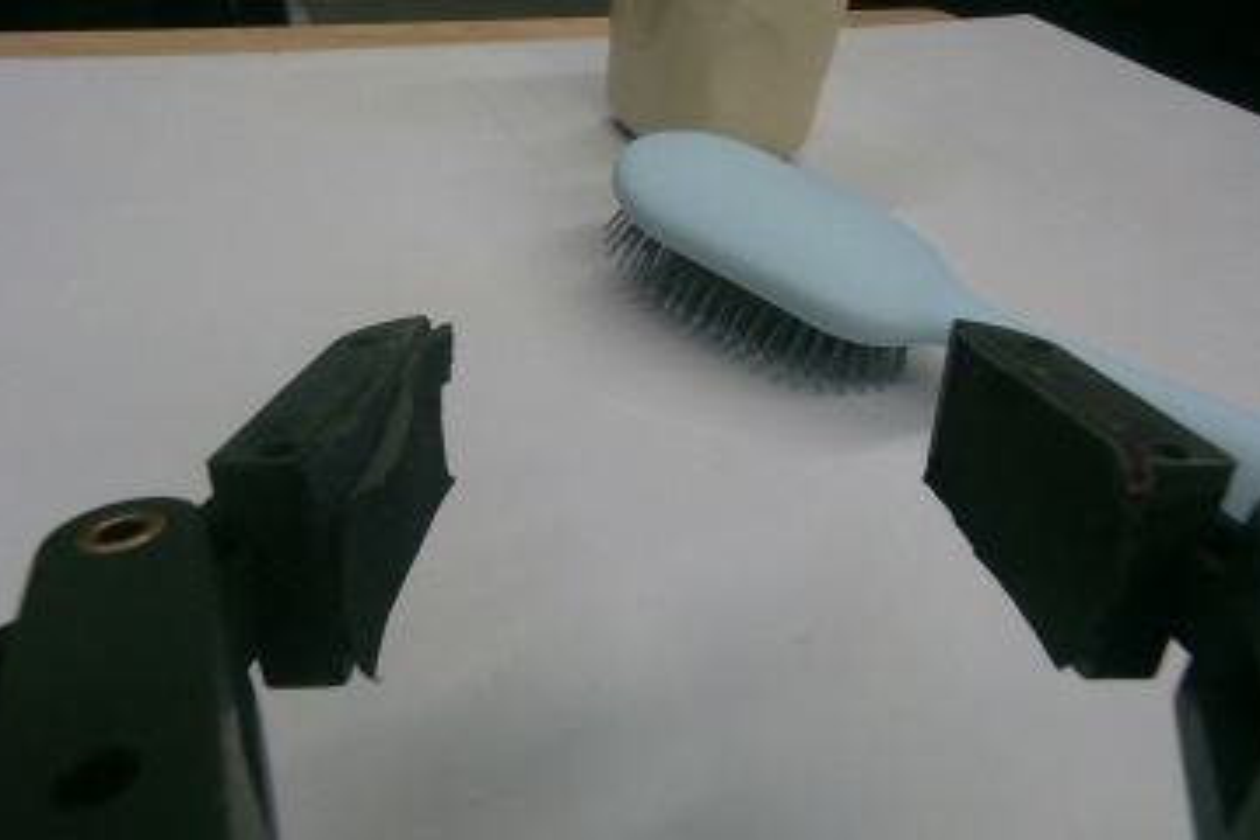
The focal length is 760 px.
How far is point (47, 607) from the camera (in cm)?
6.1
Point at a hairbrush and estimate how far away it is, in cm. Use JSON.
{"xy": [820, 264], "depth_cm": 22.6}
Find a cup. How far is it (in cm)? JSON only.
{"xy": [722, 71], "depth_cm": 30.4}
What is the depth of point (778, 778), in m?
0.152
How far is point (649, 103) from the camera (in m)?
0.326
